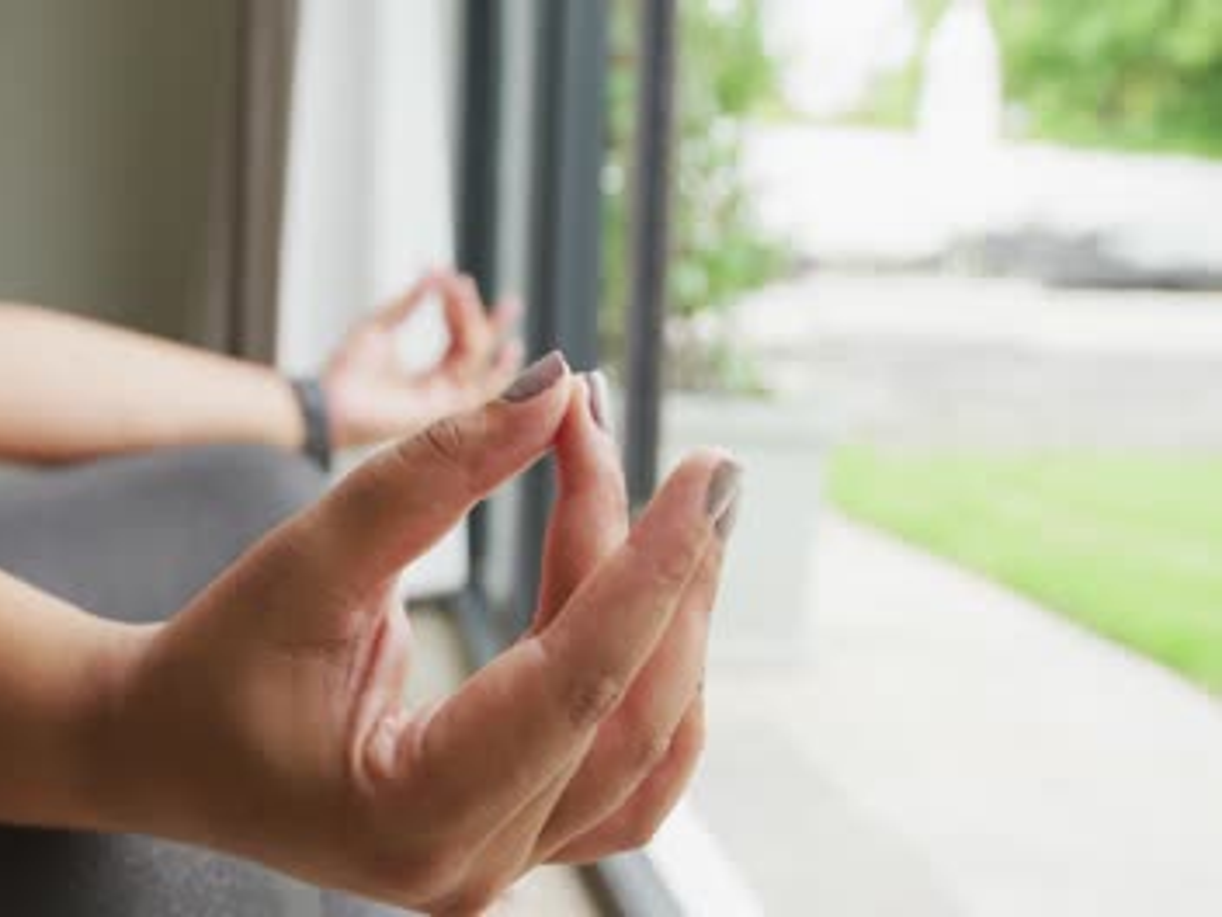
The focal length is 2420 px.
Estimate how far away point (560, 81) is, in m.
3.580
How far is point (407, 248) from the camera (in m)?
3.781
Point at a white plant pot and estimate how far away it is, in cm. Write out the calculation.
Location: (762, 515)
Edge pixels: (748, 401), (775, 658)
Size in pixels = √((775 - 748)² + (658 - 401)²) = 258 px
Real size ≈ 40.0 cm
Distance = focal length × real size / size in pixels = 2420 × 40.0 / 258 = 375.2 cm
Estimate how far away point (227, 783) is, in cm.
101.6
